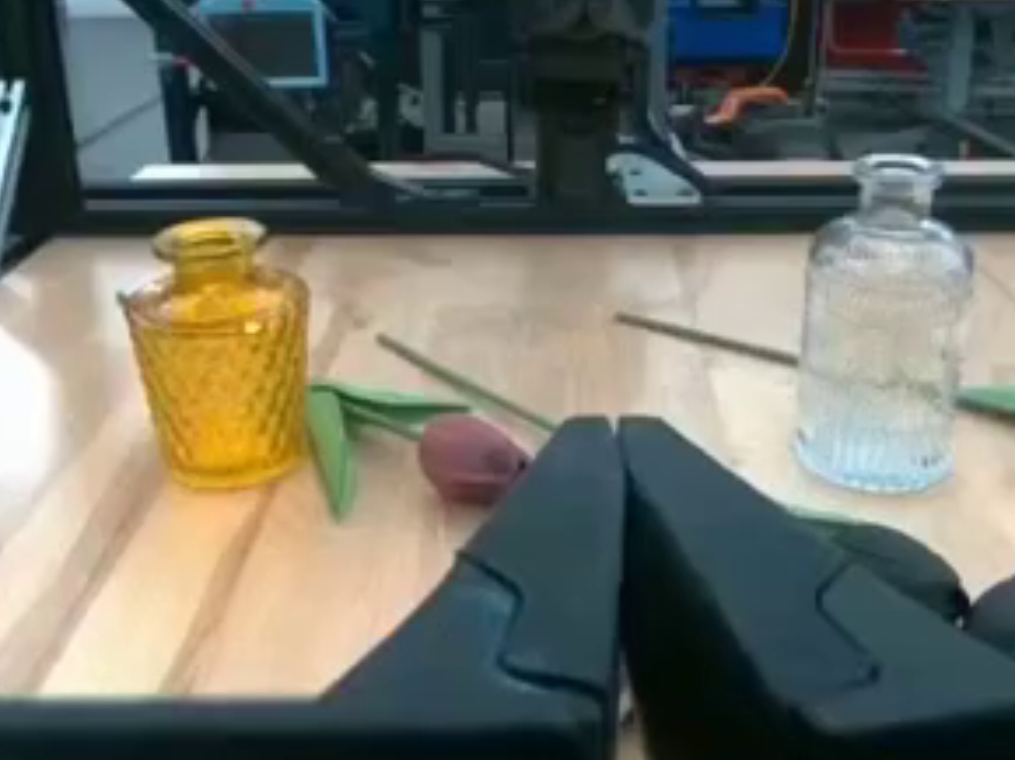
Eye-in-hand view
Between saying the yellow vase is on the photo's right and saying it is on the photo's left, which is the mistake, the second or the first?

the first

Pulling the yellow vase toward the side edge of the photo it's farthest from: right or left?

right

